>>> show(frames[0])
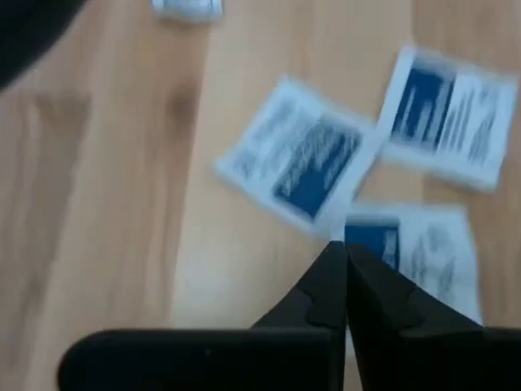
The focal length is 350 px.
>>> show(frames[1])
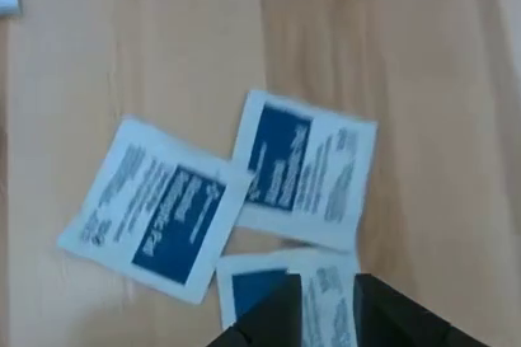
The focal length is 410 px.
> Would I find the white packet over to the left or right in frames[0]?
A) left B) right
B)
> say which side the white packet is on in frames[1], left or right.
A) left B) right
A)
